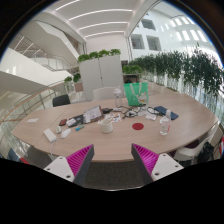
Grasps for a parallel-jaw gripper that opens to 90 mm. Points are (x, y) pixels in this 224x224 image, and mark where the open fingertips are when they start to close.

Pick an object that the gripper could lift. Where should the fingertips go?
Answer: [[163, 116], [172, 115]]

